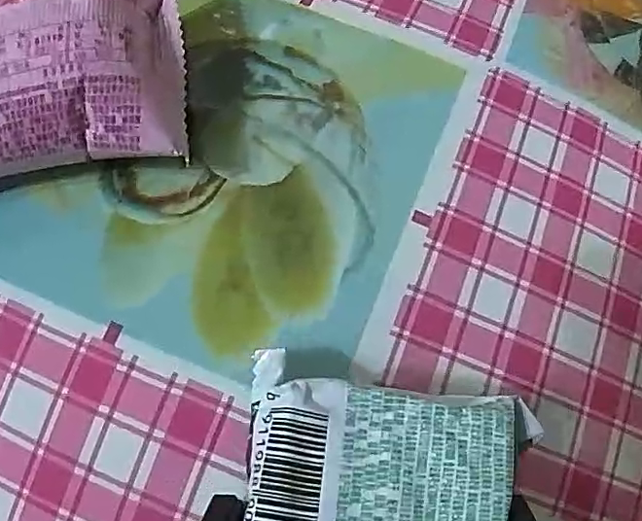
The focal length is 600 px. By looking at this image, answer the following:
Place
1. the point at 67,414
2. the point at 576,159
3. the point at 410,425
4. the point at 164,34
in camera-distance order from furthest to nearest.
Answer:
1. the point at 576,159
2. the point at 164,34
3. the point at 67,414
4. the point at 410,425

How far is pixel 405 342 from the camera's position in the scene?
0.144 meters

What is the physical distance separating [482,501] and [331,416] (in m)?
0.033

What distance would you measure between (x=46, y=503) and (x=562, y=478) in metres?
0.127

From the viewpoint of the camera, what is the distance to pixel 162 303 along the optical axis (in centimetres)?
14.2

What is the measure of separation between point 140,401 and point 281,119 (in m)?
0.085

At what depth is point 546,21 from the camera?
0.191 meters

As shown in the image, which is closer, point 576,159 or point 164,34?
point 164,34

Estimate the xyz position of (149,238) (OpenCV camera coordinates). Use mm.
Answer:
(-43, -6, 148)

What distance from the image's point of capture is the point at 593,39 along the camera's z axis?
19.1 cm

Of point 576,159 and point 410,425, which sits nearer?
point 410,425

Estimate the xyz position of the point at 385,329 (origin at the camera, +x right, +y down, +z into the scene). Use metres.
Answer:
(0.016, 0.017, 0.145)

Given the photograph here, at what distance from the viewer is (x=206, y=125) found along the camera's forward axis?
162 millimetres

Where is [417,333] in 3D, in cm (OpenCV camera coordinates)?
(2.4, 1.8, 14.5)

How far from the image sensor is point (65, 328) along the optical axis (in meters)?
0.137

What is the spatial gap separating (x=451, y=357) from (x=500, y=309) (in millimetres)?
19

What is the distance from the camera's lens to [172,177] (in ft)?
0.509

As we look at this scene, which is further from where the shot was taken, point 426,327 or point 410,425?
point 426,327

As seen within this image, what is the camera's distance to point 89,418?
0.424 feet

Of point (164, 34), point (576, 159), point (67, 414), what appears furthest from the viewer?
point (576, 159)

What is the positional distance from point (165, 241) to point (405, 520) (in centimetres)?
8.9

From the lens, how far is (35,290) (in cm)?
14.0

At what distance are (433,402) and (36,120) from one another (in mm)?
109
